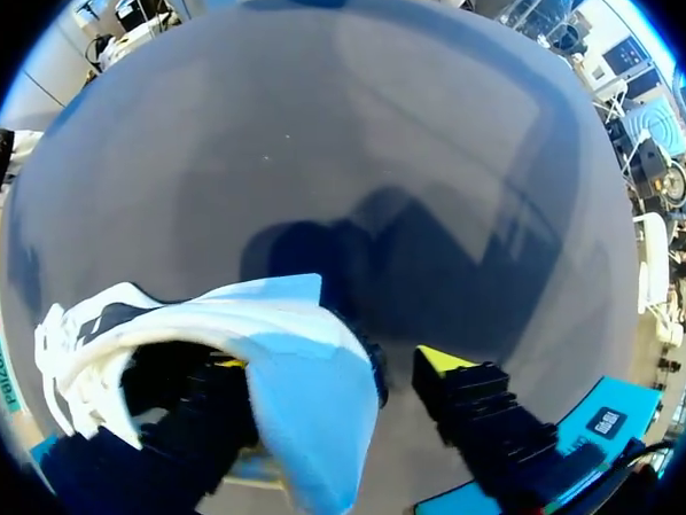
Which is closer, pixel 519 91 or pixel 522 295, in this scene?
pixel 522 295

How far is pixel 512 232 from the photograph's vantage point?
0.548ft

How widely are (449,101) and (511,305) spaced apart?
187mm

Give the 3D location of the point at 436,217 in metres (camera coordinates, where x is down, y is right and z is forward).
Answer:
(-0.028, 0.066, 0.161)

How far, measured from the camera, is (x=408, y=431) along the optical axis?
0.150m

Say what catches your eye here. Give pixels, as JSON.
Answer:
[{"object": "heel wall", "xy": [312, 389]}]

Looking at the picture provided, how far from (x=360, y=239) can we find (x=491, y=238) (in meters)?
0.105

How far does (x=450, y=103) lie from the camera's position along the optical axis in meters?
0.171

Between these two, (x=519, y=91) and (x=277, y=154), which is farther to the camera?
(x=519, y=91)

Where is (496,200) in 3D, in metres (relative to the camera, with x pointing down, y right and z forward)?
(-0.047, 0.126, 0.168)

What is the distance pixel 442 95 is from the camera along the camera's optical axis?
171 mm

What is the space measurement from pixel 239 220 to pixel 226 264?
0.030m

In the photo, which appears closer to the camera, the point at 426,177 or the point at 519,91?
the point at 426,177

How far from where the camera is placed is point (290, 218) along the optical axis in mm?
153

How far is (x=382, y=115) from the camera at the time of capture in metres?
0.164

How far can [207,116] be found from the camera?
152mm

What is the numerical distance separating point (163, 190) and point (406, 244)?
0.188m

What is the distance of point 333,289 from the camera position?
0.500 feet
